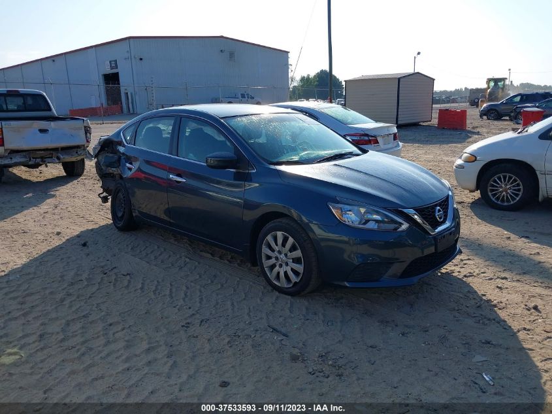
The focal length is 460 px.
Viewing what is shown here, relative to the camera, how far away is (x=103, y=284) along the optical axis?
4402 millimetres

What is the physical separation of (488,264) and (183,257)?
326 centimetres

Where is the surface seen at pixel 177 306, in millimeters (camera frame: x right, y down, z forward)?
(-857, 862, 3955)

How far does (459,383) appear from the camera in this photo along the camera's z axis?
2.87m

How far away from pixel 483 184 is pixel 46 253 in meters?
6.03

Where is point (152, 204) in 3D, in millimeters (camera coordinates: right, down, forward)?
(-1426, -30, 5262)

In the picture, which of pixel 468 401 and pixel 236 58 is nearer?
pixel 468 401

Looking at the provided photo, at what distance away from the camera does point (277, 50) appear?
52188 mm

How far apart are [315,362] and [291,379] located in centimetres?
26

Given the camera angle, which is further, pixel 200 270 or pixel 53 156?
pixel 53 156

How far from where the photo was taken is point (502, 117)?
1089 inches

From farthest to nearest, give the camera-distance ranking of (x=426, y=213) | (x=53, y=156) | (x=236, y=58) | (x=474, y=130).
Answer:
(x=236, y=58) > (x=474, y=130) > (x=53, y=156) > (x=426, y=213)

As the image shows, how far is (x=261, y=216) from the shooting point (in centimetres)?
410

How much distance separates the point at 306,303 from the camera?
395 centimetres

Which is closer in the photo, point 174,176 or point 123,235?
point 174,176

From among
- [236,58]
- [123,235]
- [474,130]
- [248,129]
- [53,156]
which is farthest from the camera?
[236,58]

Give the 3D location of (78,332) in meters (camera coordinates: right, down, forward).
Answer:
(-1.53, 0.97, 3.53)

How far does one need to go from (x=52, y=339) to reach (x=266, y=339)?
1611 mm

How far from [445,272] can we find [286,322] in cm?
188

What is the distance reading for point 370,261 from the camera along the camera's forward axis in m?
3.57

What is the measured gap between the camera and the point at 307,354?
3.21 metres

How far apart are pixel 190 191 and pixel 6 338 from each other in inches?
80.7

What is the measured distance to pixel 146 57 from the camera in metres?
41.1
